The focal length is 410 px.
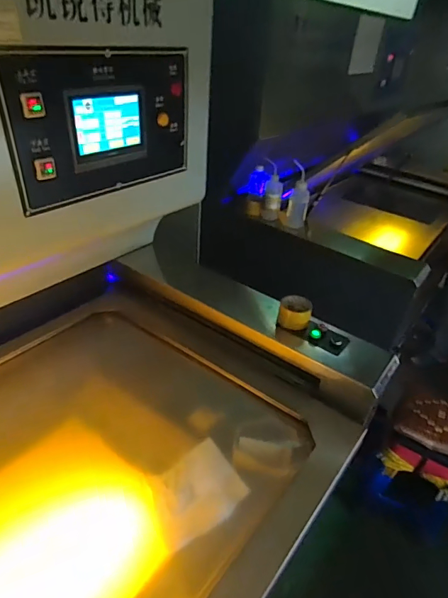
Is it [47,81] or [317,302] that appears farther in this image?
[317,302]

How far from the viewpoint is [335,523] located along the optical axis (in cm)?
168.5

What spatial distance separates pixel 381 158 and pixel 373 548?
7.253 feet

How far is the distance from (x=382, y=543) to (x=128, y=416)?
1275 millimetres

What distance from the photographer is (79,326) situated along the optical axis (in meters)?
1.157

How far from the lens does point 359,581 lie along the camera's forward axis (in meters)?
1.607

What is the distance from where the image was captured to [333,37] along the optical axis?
5.321 ft

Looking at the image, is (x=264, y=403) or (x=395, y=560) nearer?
(x=264, y=403)

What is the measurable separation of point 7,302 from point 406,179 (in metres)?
2.351

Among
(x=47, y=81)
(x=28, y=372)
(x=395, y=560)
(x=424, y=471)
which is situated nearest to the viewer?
(x=47, y=81)

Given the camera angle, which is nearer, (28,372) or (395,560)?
(28,372)

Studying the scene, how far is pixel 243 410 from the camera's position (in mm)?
1048

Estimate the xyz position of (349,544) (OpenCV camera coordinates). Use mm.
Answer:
(547, 1074, 1652)

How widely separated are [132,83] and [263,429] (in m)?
0.820

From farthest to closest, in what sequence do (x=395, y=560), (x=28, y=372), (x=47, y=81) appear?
(x=395, y=560)
(x=28, y=372)
(x=47, y=81)

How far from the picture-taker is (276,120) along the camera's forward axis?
178.7cm

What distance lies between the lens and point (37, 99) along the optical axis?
0.701m

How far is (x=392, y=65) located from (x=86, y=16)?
1.833 meters

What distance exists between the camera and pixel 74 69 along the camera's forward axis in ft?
2.427

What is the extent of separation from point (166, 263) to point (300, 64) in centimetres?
96.5

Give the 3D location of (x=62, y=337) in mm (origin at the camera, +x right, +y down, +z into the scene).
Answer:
(-438, 114, 1133)

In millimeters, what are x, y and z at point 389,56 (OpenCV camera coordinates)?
(814, -1165, 2055)

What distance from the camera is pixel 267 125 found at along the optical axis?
177.9 cm
